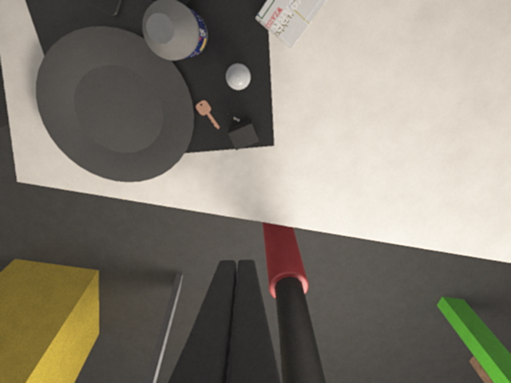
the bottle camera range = 13.2 inches
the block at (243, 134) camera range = 20.5 inches
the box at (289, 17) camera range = 17.0 inches
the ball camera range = 18.8 inches
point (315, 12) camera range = 17.0 inches
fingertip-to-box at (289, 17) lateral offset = right: 2.0 inches
